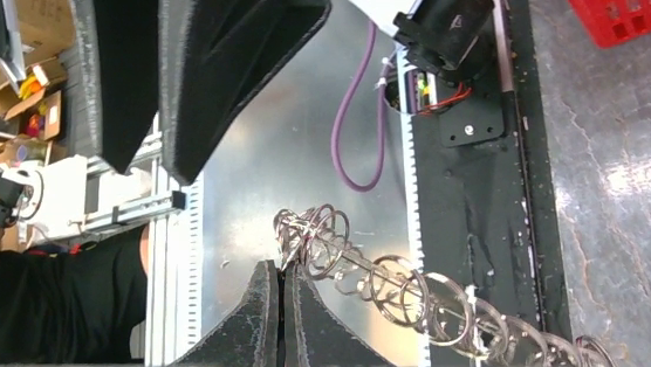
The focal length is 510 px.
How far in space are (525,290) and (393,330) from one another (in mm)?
151

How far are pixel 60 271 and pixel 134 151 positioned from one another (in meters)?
1.002

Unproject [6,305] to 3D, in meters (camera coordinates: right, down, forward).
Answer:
(-0.627, 0.239, 0.929)

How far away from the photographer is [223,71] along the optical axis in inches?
6.14

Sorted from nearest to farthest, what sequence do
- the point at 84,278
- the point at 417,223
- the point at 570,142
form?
the point at 570,142 → the point at 417,223 → the point at 84,278

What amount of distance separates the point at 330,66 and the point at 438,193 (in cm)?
24.5

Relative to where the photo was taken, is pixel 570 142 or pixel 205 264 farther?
pixel 205 264

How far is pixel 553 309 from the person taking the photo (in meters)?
0.502

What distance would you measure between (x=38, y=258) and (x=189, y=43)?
1081mm

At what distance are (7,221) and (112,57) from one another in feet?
2.952

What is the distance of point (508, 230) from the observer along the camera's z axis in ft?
1.749

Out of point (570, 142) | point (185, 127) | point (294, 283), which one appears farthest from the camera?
point (570, 142)

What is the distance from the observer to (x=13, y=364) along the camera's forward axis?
0.902 meters

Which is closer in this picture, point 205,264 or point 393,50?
point 393,50

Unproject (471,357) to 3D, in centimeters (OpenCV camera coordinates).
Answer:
(14.8, 17.8, 51.7)

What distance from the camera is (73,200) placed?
904mm

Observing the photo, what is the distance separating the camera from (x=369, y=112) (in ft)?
2.151

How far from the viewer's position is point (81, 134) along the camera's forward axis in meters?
2.463

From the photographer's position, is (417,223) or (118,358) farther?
(118,358)

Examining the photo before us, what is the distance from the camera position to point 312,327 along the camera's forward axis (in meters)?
0.094

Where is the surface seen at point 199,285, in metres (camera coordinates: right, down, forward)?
(-0.193, 0.156, 0.750)

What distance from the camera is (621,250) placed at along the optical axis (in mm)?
479

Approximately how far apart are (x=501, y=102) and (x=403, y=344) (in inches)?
11.30
